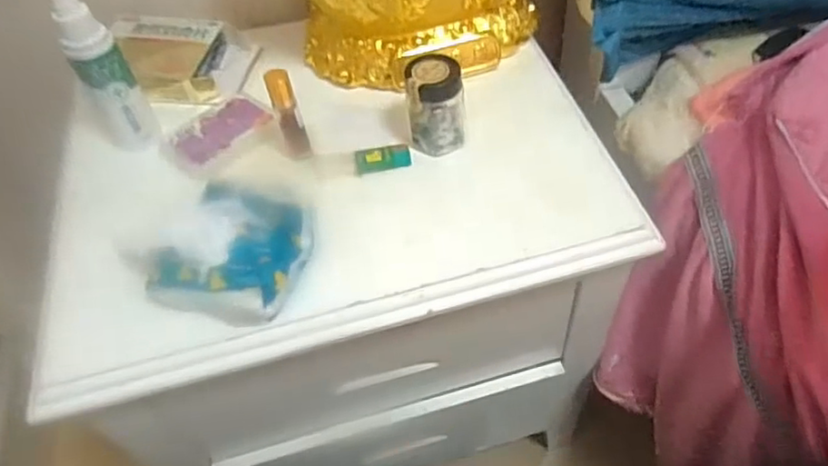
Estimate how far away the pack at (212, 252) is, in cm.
45.3
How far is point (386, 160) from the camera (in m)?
0.518
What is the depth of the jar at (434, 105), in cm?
51.7
